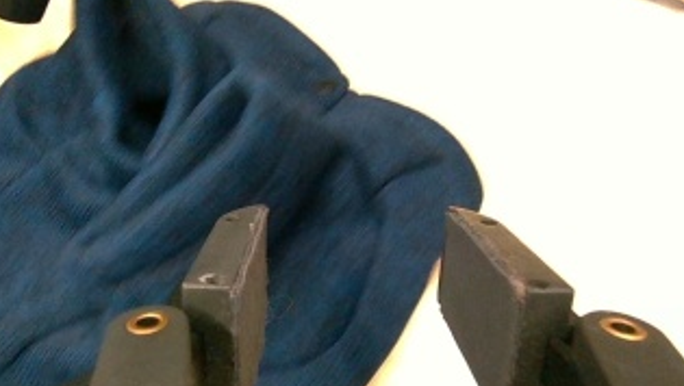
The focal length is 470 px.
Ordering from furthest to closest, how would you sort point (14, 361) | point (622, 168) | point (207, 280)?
point (622, 168) > point (14, 361) > point (207, 280)

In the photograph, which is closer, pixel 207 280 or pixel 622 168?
pixel 207 280

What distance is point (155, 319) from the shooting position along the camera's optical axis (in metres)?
0.066

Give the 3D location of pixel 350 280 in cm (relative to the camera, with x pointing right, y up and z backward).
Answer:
(0.3, -3.3, -17.6)

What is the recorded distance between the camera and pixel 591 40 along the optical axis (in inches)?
9.75

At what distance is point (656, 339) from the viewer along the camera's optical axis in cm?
6.5

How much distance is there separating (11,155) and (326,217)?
141 mm

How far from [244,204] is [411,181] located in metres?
0.069

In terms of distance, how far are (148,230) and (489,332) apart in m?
0.126

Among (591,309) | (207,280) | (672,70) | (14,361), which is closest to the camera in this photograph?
(207,280)

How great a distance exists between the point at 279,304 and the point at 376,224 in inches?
1.95

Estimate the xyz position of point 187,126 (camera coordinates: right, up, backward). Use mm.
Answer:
(-59, 25, -177)

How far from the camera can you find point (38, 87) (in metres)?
0.205

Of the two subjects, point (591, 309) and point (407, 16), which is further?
point (407, 16)

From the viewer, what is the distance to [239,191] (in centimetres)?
17.3

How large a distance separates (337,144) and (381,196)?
2.8cm

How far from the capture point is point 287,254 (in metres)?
0.182

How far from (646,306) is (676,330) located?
0.012 metres

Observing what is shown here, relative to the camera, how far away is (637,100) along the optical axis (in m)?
0.228

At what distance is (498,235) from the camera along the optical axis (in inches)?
3.47

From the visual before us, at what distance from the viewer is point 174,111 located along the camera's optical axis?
186 millimetres

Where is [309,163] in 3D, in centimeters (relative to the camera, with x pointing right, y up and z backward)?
(-1.3, 1.1, -18.6)

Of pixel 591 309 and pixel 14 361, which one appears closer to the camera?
pixel 14 361
